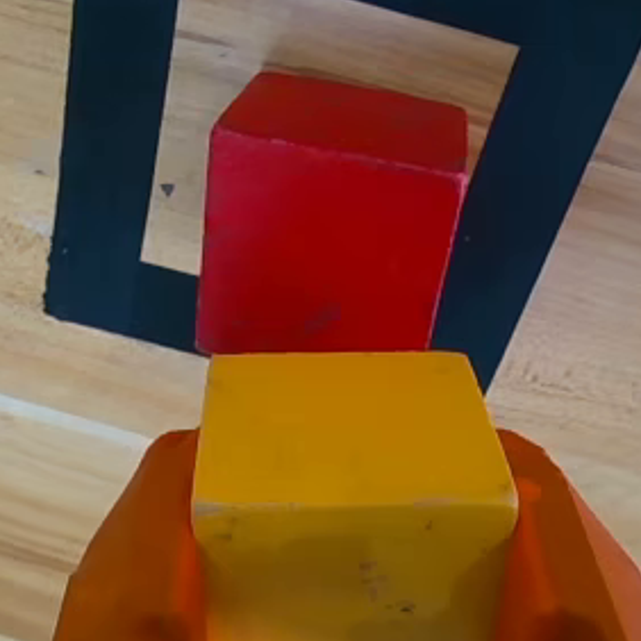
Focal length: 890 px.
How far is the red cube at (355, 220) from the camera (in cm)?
14.1
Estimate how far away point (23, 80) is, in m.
0.176
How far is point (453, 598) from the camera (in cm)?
12.2
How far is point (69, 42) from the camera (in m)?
0.171
